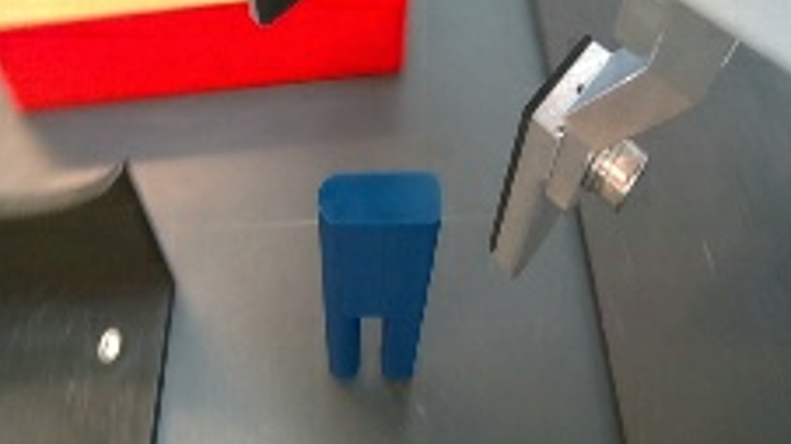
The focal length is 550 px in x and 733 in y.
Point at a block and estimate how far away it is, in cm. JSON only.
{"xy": [379, 232], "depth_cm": 17.3}
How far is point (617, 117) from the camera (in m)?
0.10
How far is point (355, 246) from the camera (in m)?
0.18
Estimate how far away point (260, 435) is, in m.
0.24
